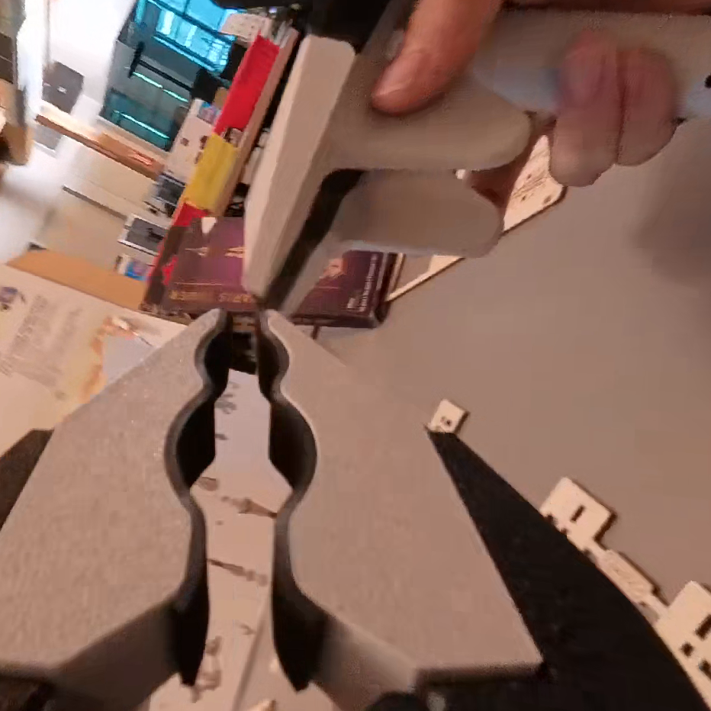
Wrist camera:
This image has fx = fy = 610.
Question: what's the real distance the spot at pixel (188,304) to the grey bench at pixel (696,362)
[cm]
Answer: Around 36.9 cm.

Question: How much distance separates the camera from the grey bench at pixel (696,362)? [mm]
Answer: Around 217 mm.

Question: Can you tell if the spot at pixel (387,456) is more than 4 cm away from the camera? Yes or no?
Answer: yes

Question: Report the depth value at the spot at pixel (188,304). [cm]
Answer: I'd say 49.0 cm.

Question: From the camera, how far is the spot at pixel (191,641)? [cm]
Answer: About 7.3 cm from the camera.

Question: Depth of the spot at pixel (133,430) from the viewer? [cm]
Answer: About 9.1 cm.

